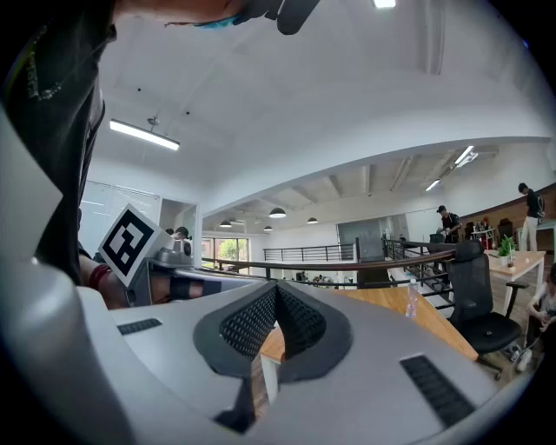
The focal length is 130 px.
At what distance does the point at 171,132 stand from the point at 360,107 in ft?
10.721

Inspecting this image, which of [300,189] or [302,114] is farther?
[300,189]

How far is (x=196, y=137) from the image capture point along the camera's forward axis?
7.164 feet

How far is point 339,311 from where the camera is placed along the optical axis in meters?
0.061

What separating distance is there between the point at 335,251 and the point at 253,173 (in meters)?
5.222

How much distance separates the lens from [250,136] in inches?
93.43

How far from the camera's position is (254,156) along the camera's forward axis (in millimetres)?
2186

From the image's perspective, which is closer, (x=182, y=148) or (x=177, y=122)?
(x=177, y=122)

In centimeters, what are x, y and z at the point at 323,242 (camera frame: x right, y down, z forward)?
(207.0, 119.2, 597.2)

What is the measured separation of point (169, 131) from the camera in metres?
1.840

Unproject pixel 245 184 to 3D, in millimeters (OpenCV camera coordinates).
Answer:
(-594, -571, 2191)

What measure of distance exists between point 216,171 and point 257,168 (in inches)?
55.81

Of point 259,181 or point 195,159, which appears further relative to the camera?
point 195,159

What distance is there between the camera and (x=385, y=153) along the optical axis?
1067mm

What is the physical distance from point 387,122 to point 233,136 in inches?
103.94

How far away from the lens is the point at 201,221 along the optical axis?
2.840 metres

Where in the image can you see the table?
[428,324]

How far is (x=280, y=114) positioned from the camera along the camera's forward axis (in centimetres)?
204.3
